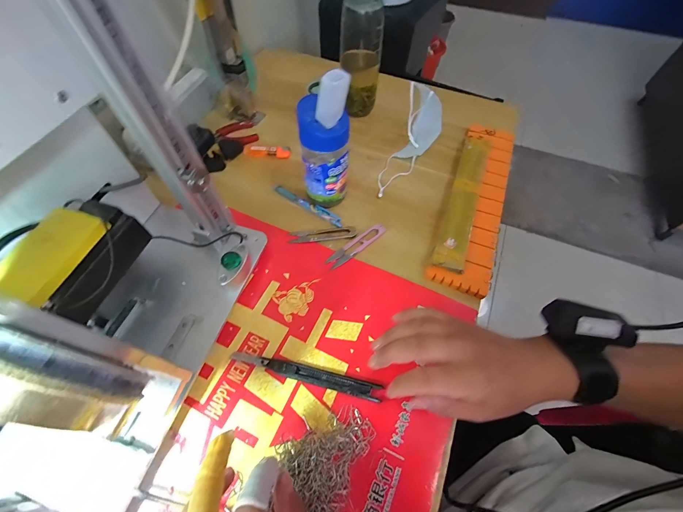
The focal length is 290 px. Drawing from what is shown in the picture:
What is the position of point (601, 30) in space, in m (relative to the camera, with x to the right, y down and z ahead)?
(1.594, -1.379, 1.782)

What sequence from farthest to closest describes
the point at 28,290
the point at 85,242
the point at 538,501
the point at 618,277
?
the point at 618,277, the point at 538,501, the point at 85,242, the point at 28,290

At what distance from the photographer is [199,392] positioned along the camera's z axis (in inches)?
12.71

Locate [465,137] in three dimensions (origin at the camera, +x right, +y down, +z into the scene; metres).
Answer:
(0.228, -0.218, 0.537)

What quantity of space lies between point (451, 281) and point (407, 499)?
0.291 m

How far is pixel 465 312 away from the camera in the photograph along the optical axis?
0.380 m

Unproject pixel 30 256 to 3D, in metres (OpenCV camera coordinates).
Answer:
(-0.265, 0.001, 0.248)

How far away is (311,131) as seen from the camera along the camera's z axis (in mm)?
348

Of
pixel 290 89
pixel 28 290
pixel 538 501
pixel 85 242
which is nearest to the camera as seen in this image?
pixel 28 290

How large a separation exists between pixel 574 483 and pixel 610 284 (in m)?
1.208

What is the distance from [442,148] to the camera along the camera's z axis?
1.765 ft

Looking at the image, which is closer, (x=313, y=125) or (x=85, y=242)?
(x=85, y=242)

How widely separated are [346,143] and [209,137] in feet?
0.961

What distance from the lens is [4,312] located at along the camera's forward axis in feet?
0.496

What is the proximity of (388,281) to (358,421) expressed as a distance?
0.172 m

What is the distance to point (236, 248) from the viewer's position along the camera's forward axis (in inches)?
14.04

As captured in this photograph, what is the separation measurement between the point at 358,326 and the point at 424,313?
0.093 metres

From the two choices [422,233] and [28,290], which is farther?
[422,233]

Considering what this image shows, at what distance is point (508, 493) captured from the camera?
34.3 cm

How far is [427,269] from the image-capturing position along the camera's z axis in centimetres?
39.7

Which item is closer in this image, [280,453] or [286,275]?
[280,453]

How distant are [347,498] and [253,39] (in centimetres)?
84.4

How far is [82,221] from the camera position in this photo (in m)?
0.276
